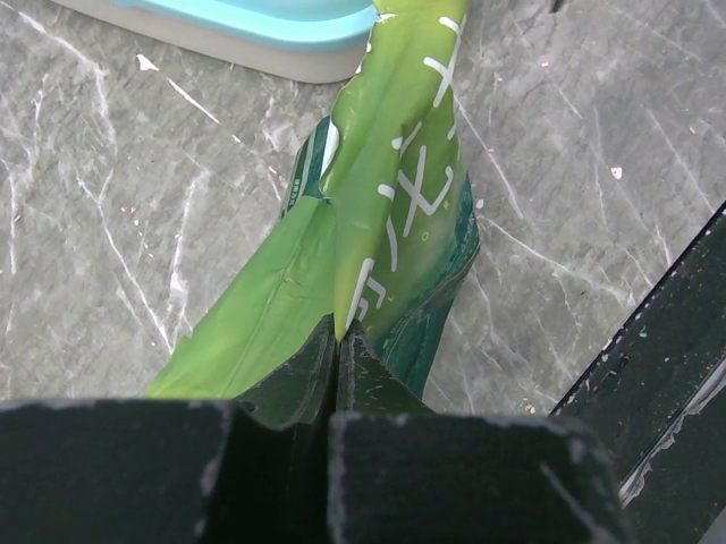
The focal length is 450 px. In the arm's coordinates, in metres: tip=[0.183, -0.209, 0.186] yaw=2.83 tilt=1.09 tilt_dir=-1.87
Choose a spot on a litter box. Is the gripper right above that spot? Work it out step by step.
Litter box: pixel (303, 40)
Going straight down, the gripper lands at: (360, 349)
Error right in the picture ≈ -0.033 m
Error up in the picture ≈ 0.173 m
Picture right, in the arm's axes = (cos(yaw), sin(yaw)) = (cos(2.83), sin(2.83)) = (-0.952, 0.307)
Picture up, in the arm's axes = (-sin(yaw), cos(yaw)) = (-0.307, -0.952)
Move = error right · picture right + error up · picture up = -0.033 · (-0.952, 0.307) + 0.173 · (-0.307, -0.952) = (-0.022, -0.175) m
New position = tip + move = (0.183, -0.209) + (-0.022, -0.175) = (0.161, -0.384) m
Length of the move = √((-0.022)² + (-0.175)²) = 0.176 m
Lined up (within 0.02 m)? 0.176 ≥ 0.02, so no
